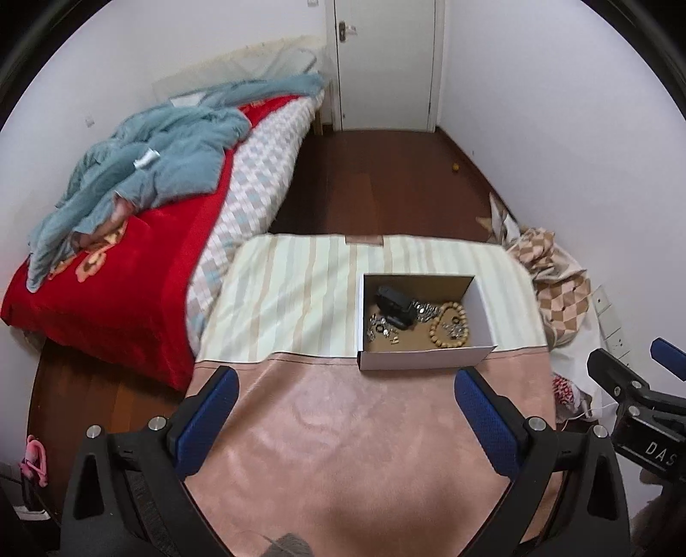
Give me the depth of the spot at <302, 322>. I need it in centimeters. Round it. Just the number. 39
Give me the range from the camera to the spot at <480, 205>. I need it in centimeters. Round it. Just the number. 131
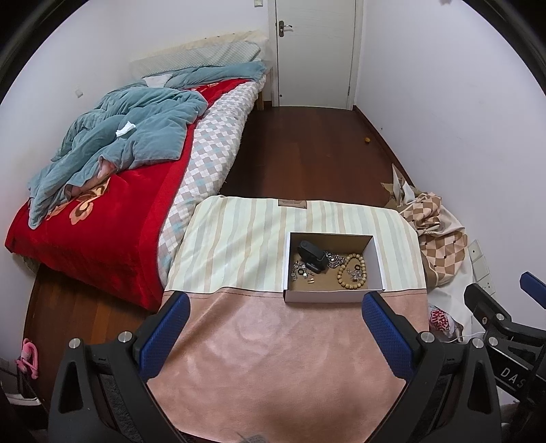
Give me the depth of the spot at <376, 139>. I need it in centimeters. Round it. Just the number. 160
Give me the range from the camera to the spot at <283, 313>. I need it in centimeters. Round it. Just the number. 37
